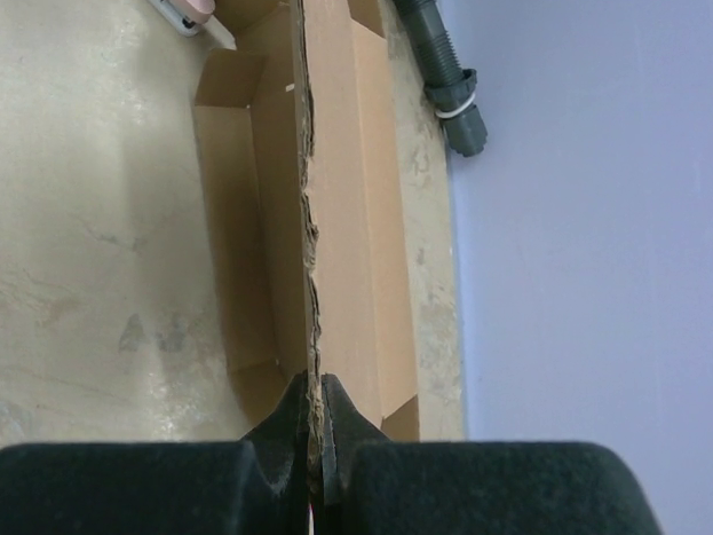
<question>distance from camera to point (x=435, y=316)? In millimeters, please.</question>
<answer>692mm</answer>
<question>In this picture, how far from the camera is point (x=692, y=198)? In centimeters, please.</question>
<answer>55.7cm</answer>
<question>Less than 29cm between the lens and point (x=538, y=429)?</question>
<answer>nope</answer>
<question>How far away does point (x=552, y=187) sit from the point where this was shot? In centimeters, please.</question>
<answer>66.0cm</answer>
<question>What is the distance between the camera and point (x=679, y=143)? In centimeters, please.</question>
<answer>56.4cm</answer>
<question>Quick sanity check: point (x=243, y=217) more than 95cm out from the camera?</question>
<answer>nope</answer>
